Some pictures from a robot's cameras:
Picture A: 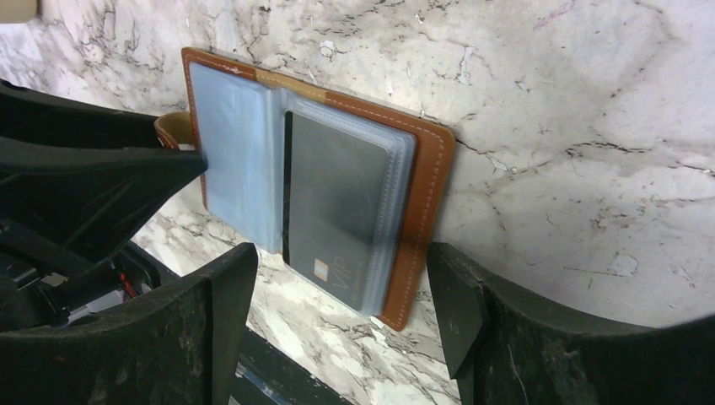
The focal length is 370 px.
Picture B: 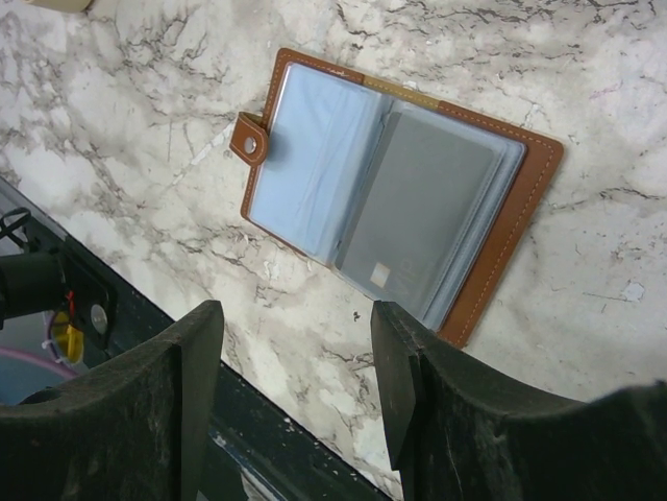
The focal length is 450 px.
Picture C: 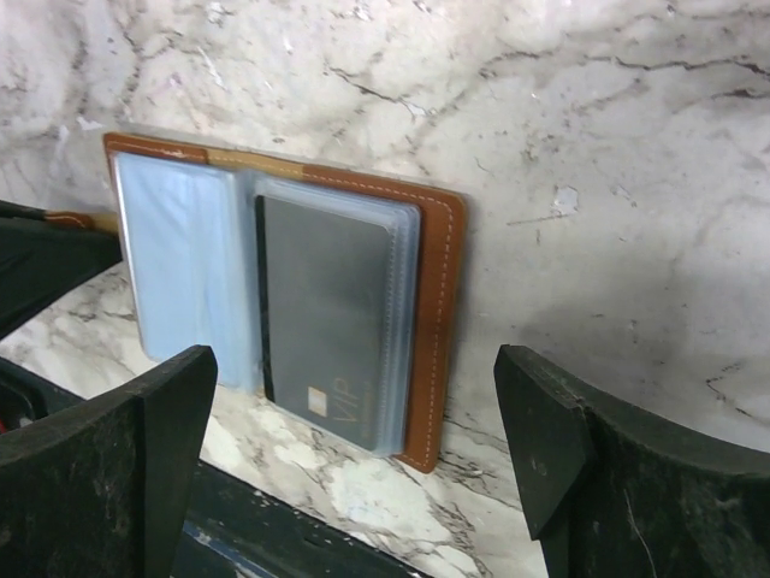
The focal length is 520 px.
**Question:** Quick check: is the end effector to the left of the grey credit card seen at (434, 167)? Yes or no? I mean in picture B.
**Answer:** yes

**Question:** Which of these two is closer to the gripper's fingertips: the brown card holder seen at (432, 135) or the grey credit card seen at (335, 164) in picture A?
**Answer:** grey credit card

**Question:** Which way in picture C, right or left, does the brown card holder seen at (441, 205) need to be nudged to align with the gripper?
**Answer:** left

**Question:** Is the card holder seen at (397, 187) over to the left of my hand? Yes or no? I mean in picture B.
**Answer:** no

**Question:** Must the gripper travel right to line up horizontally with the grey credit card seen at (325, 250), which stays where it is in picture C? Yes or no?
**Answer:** no

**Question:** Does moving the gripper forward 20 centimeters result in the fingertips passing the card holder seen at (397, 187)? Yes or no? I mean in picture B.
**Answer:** yes

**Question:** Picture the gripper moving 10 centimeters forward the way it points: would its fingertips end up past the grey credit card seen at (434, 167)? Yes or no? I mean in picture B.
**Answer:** yes

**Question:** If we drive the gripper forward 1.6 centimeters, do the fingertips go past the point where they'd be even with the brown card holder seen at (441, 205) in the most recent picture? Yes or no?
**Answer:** no

